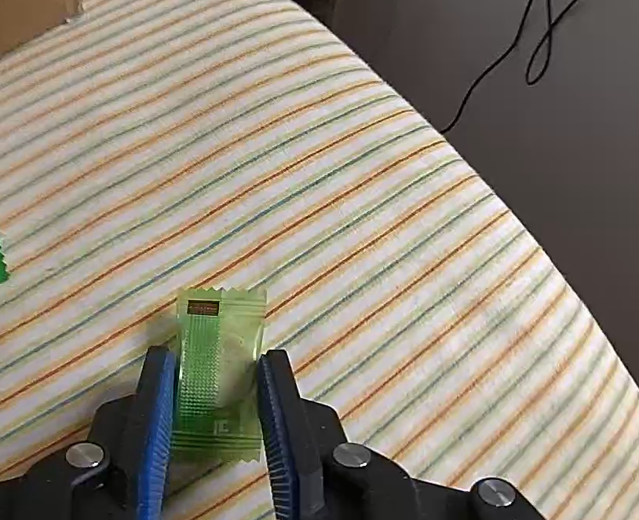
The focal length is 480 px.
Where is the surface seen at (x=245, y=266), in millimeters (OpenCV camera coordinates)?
(-22, 2, 145)

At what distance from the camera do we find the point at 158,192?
5.90 inches

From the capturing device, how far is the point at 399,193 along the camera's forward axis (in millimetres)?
167

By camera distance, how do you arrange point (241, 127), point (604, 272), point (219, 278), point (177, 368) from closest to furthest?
point (177, 368), point (219, 278), point (241, 127), point (604, 272)

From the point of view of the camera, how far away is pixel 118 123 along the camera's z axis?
159mm

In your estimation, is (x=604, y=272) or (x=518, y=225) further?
(x=604, y=272)

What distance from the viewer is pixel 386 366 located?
0.141m

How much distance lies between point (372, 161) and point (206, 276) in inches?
2.87

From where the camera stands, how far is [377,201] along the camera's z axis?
0.537ft

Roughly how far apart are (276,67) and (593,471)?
0.194 m

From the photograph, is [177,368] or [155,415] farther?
[177,368]

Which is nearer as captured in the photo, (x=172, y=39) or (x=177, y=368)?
(x=177, y=368)

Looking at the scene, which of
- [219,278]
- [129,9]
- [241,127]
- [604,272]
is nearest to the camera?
[219,278]

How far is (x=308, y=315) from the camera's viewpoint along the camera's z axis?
5.62 inches

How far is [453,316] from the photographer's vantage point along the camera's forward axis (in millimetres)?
152

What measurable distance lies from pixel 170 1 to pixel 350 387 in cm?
18.3

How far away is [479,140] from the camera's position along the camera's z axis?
1.735ft

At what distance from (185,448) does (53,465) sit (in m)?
0.049

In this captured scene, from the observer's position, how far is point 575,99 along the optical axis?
1.326 ft

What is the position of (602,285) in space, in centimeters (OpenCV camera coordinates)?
(32.3, 3.1, 47.6)

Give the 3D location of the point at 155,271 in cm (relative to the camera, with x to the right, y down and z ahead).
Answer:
(-4.9, 0.4, 13.9)

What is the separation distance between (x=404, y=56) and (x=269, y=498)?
543 mm

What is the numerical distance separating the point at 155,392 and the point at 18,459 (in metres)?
0.058
